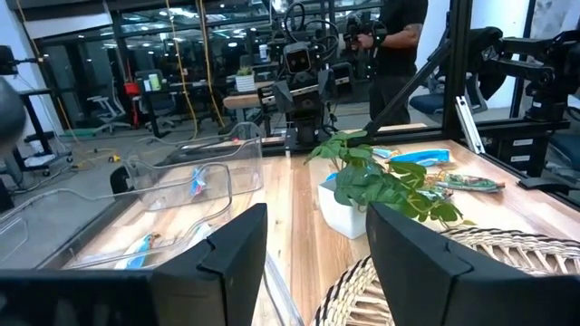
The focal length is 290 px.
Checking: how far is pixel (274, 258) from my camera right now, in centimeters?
roughly 38.4 cm
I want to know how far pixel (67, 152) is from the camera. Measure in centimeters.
roughly 370.4 cm
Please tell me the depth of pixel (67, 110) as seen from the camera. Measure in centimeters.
roughly 405.3 cm
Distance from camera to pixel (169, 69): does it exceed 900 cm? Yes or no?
no
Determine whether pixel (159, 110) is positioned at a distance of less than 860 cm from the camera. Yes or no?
yes
